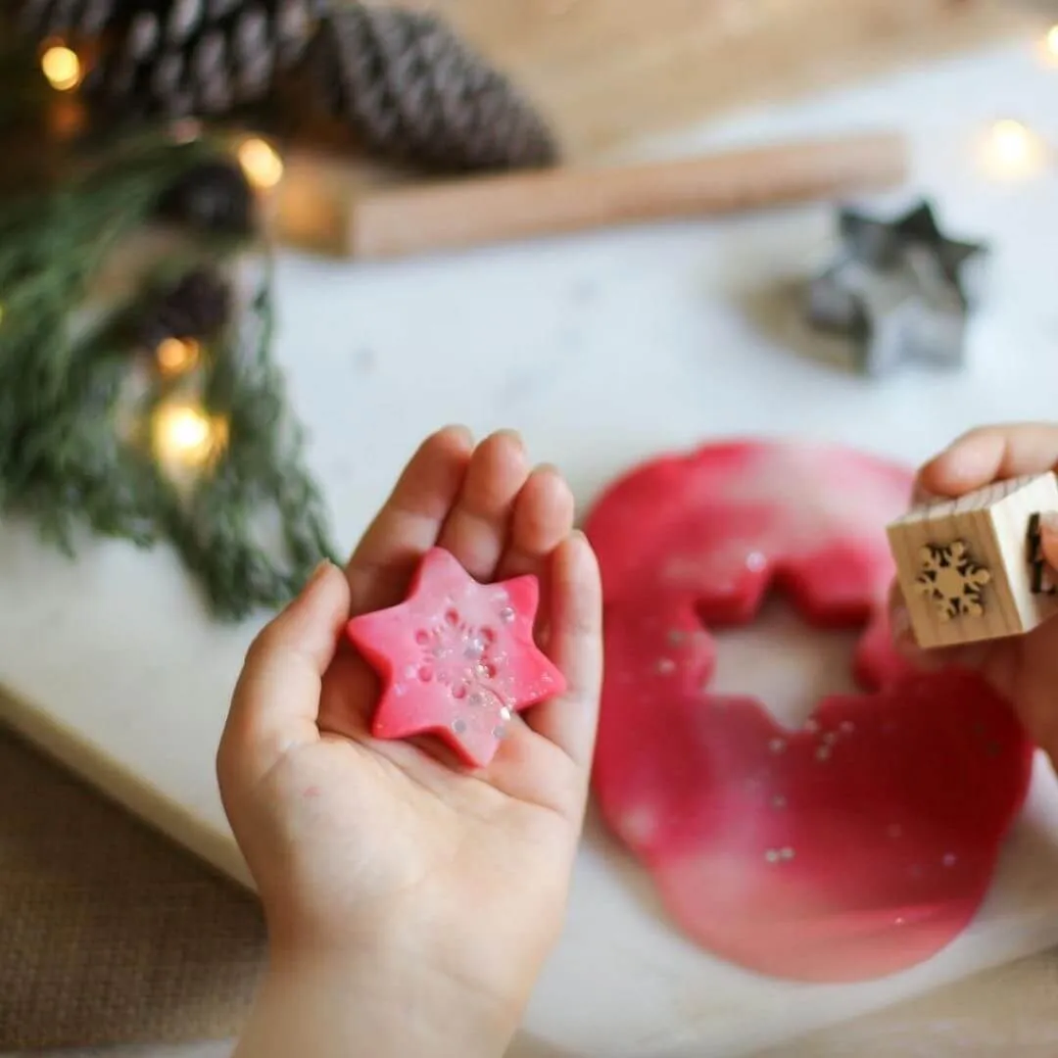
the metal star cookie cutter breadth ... 2 in.
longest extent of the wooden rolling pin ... 7 in.
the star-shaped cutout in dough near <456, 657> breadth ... 2 in.
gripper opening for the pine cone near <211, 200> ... 1 in.
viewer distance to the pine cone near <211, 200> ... 23 in.
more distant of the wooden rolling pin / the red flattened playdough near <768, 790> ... The wooden rolling pin.
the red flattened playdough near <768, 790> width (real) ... 5 in.
